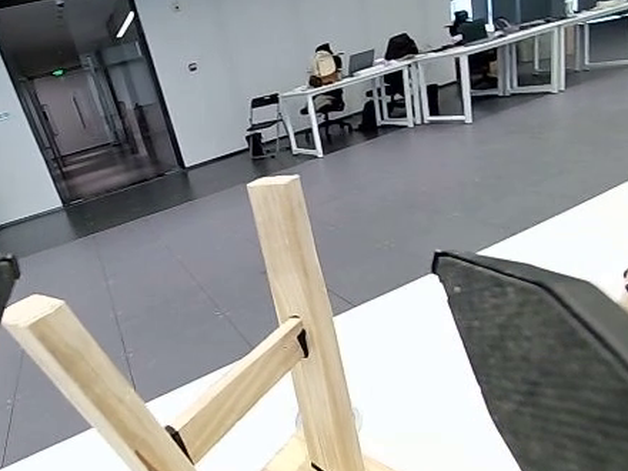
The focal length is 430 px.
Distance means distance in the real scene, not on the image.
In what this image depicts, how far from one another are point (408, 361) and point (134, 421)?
0.363m

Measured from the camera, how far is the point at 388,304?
0.581 meters

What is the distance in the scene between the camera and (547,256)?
62.4 cm

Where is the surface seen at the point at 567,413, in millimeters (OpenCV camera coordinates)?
(37, 27, 69)

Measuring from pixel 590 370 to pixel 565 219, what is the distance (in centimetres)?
73.9

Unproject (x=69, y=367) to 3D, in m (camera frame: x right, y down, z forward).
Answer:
(-0.085, 0.046, 0.139)

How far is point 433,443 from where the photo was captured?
0.369 meters

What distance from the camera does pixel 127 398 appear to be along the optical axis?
15.5cm

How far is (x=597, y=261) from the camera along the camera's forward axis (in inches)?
23.12

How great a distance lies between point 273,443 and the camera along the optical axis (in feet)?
1.304

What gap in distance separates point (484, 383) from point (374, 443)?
32.7 cm

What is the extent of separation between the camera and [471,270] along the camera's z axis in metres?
0.087

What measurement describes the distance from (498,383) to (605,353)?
0.023 meters

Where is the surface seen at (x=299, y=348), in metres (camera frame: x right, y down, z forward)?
(-0.010, 0.070, 0.265)

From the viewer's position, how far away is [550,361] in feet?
0.232

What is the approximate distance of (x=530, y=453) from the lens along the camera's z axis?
0.251 feet
